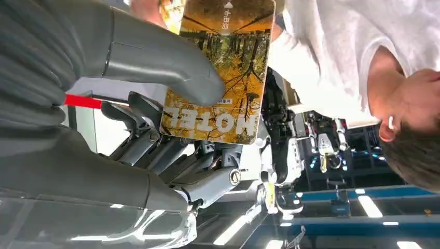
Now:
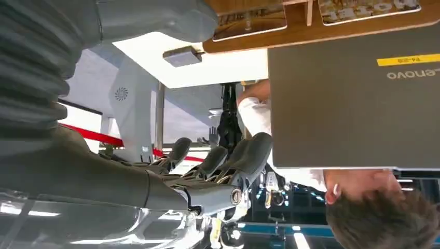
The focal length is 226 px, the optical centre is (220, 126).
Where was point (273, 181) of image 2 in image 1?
[326, 143]
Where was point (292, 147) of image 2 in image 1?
out of view
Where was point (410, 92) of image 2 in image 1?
out of view
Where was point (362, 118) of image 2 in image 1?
out of view
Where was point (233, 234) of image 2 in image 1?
[291, 197]
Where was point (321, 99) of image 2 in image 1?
out of view
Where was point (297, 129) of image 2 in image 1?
out of view
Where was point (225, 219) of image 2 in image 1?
[278, 182]
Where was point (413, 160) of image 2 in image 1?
out of view
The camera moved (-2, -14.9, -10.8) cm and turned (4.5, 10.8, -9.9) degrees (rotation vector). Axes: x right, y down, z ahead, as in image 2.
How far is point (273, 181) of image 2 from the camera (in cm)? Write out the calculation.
Same point in image 1: (326, 143)
Lens distortion: small
Without the rotation = (326, 143) rotated by (-4.5, -10.8, 9.9) degrees = (273, 173)
Parallax in y = 173 - 181 = -8 px, too small to triangulate
Estimated depth ≈ 415.9 cm
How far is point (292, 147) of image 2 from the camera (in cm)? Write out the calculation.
Same point in image 1: out of view, so can't triangulate
Estimated depth ≈ 27.6 cm
